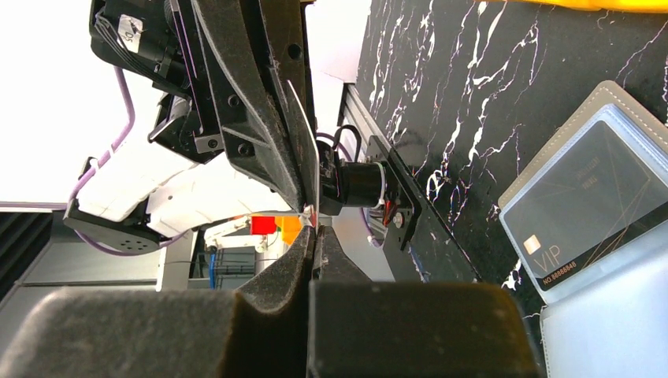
### How much space is there between your fingertips and the thin credit card located at (595, 202)? Say it as you would aloud.
fourteen centimetres

